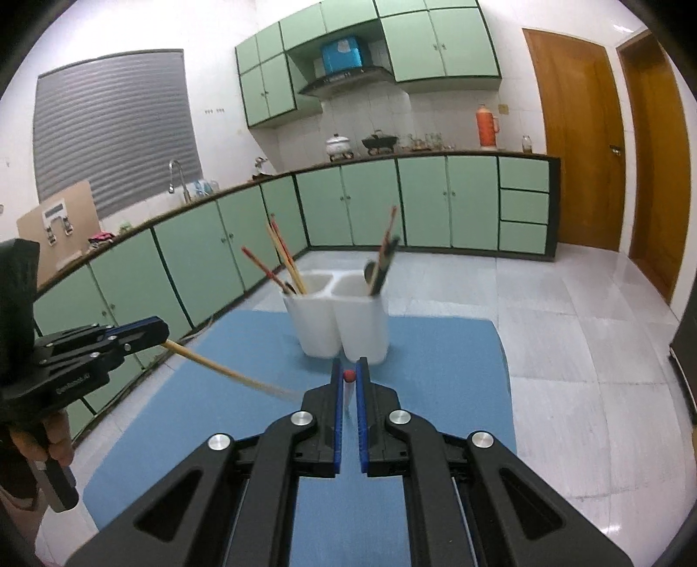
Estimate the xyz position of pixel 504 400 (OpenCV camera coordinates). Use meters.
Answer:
(0.203, 0.133, 0.287)

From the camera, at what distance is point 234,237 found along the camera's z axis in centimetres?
170.1

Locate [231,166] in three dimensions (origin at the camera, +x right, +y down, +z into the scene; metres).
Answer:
(-1.107, -1.234, 2.138)

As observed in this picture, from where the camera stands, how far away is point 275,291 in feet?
6.167

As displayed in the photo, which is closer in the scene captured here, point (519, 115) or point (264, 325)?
point (264, 325)

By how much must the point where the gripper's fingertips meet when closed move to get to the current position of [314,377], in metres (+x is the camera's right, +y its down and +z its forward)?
(-0.052, 0.084, 0.263)

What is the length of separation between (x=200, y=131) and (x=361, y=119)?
149.1cm

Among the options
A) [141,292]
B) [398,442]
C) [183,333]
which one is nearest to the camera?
[398,442]

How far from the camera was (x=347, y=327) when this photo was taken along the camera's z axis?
371mm

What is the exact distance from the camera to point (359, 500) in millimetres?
218

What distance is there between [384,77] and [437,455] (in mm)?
2483

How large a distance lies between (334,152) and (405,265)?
1.187m

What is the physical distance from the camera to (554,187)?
1301 millimetres

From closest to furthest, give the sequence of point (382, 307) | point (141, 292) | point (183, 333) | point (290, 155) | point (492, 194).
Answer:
point (382, 307), point (141, 292), point (183, 333), point (492, 194), point (290, 155)

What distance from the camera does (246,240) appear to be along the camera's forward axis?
5.919ft

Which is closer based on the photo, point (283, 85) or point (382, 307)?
point (382, 307)

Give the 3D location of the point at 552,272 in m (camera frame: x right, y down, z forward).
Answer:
(1.411, -0.174, 1.459)

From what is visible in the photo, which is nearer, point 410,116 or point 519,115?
point 519,115

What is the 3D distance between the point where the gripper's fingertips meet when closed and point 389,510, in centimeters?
19.4

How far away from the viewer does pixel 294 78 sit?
70.60 inches

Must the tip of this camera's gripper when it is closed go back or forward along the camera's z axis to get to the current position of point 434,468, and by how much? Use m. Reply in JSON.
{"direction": "back", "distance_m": 0.073}

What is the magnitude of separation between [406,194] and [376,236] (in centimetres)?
45.5

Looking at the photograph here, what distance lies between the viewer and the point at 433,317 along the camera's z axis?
47.7 cm

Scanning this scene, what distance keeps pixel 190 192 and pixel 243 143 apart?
0.818 metres

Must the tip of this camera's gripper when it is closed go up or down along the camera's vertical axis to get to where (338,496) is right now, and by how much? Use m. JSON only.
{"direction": "down", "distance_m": 0.172}

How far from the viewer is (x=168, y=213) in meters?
1.237

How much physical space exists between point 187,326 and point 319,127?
224.4 centimetres
